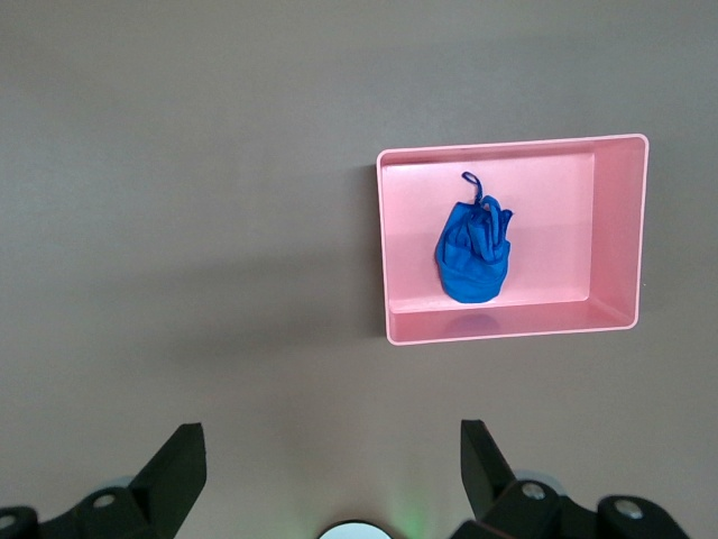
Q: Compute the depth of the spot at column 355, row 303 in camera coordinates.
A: 64.2 centimetres
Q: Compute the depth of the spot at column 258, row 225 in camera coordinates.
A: 61.9 centimetres
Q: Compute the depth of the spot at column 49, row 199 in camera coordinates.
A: 61.0 centimetres
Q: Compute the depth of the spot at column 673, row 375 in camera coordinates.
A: 66.5 centimetres
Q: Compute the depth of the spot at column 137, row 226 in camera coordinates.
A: 61.8 centimetres
